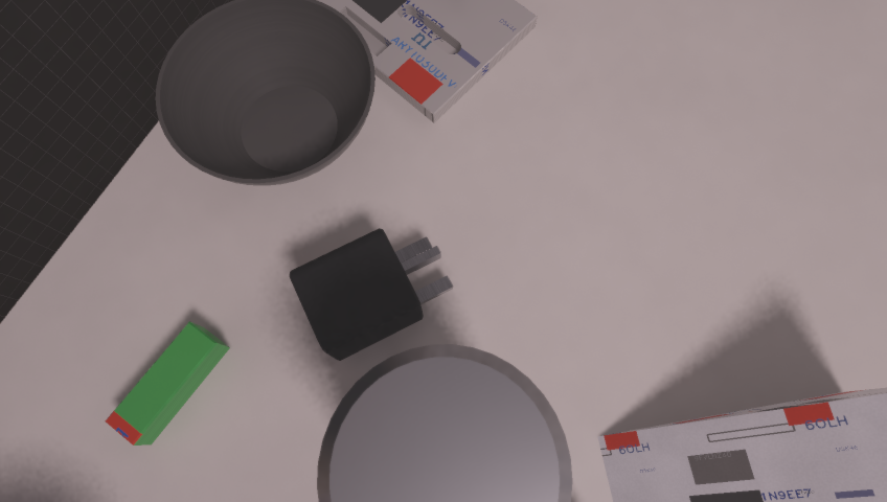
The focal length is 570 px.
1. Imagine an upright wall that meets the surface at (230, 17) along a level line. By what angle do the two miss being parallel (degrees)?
18°
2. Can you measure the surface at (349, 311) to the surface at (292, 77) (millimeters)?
147 mm
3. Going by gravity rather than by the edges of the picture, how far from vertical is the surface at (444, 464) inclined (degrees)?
90°
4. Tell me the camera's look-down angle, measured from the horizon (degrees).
72°
